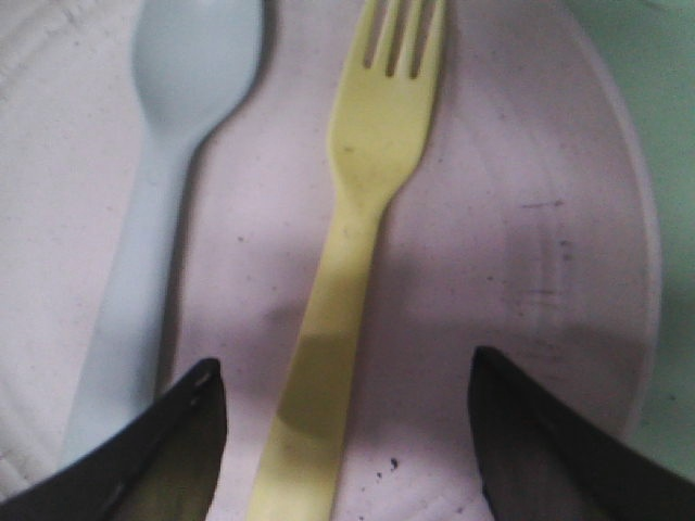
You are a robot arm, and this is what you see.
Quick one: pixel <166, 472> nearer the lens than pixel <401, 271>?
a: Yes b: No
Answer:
a
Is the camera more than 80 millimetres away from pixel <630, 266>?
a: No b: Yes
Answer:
b
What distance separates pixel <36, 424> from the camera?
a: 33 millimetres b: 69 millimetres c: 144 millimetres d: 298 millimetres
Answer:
c
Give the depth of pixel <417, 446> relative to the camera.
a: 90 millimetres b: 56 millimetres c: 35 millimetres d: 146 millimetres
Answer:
d
